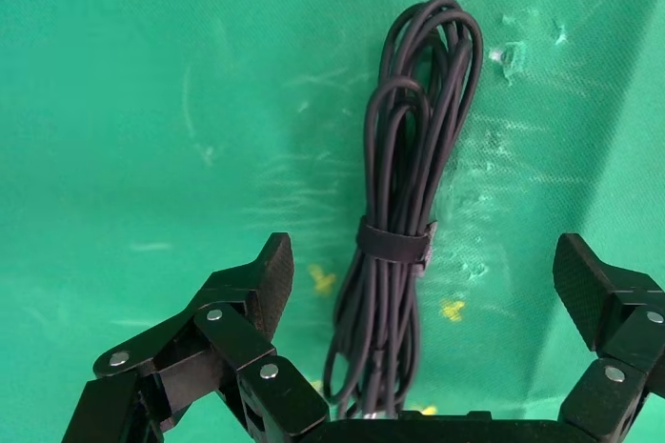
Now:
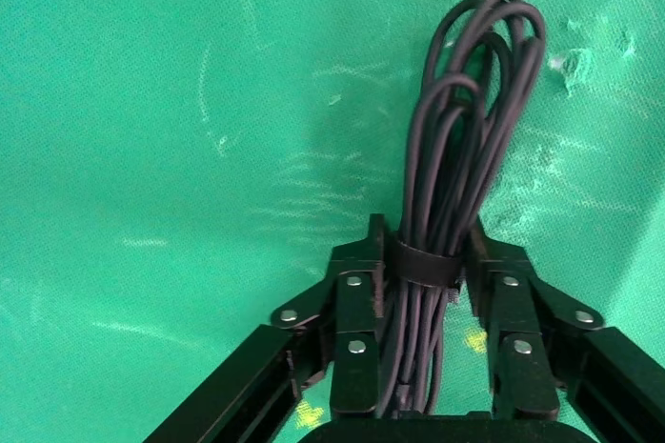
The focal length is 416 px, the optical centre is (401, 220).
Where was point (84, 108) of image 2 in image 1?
[85, 132]
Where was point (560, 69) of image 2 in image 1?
[499, 61]
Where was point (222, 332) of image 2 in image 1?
hidden
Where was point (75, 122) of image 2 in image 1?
[79, 146]
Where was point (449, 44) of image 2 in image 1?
[396, 49]
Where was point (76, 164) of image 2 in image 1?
[84, 182]
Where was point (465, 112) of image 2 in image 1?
[413, 110]
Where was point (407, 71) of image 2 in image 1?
[365, 75]
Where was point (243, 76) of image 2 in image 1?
[220, 92]
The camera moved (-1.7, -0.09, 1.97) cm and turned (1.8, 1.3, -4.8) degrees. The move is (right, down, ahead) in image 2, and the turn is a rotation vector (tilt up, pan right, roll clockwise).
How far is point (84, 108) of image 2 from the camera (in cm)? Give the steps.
In image 1: (85, 132)
Lens distortion: small
Corrected for the turn = (85, 132) rotated by (-1.8, -1.3, 4.8) degrees = (80, 117)
Shift in y = 117 − 108 = 9 px, too small to triangulate
Estimated depth ≈ 16.2 cm
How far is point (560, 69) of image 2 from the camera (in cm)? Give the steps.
In image 1: (499, 61)
Lens distortion: small
Corrected for the turn = (499, 61) rotated by (-1.8, -1.3, 4.8) degrees = (500, 85)
Shift in x = 500 − 560 = -60 px
Pixels from centre = 500 − 401 = 99 px
Depth = (focal length × move right − pixels from centre × move ahead) / shift = (416 × (-1.7) − 99 × 1.97) / (-60) = (-707.2 − 195.03) / (-60) = -902.23 / (-60) = 15.0 cm
